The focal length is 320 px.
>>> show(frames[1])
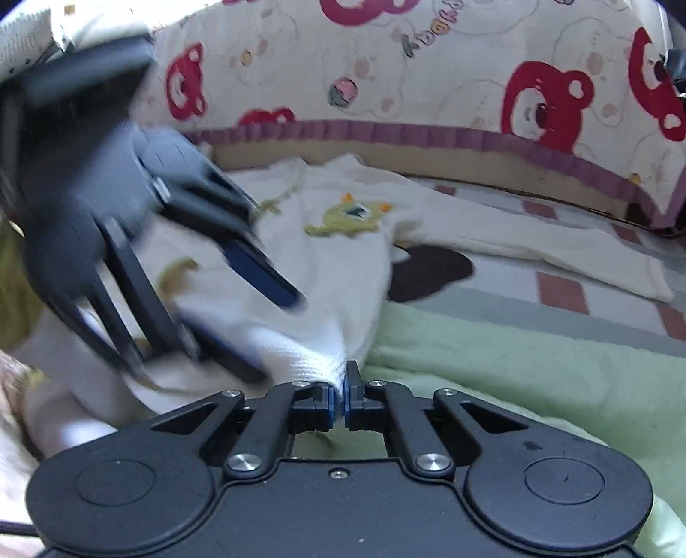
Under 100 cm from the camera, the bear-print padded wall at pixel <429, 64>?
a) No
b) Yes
b) Yes
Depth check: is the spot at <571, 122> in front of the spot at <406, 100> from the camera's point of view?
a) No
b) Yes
b) Yes
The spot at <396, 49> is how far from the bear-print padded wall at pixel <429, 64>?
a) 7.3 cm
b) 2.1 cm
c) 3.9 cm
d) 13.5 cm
a) 7.3 cm
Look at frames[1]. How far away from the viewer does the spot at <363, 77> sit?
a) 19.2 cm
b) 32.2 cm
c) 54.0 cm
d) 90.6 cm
c) 54.0 cm
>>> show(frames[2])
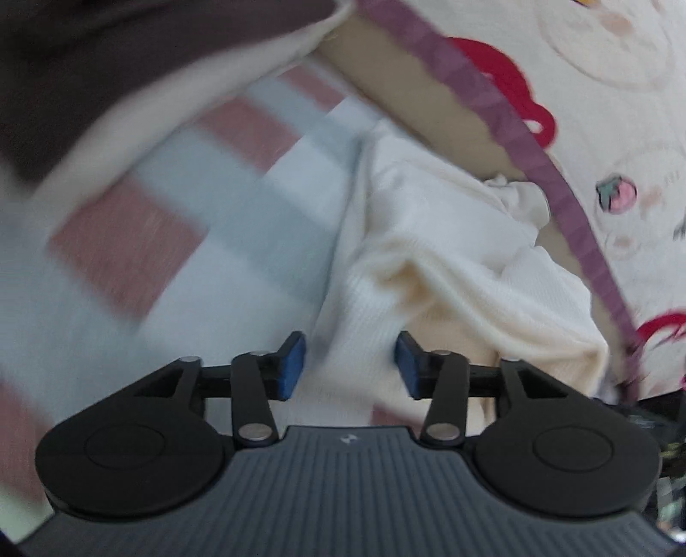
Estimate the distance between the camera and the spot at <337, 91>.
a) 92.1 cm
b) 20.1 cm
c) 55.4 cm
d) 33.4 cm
d) 33.4 cm
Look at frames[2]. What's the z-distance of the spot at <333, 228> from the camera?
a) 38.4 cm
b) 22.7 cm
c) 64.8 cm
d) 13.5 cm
b) 22.7 cm
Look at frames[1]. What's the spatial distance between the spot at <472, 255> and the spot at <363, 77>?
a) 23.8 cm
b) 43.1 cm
b) 43.1 cm
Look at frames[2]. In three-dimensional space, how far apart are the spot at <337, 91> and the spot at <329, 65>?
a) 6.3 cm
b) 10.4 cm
a) 6.3 cm
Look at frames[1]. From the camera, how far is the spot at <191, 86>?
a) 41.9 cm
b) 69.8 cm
b) 69.8 cm
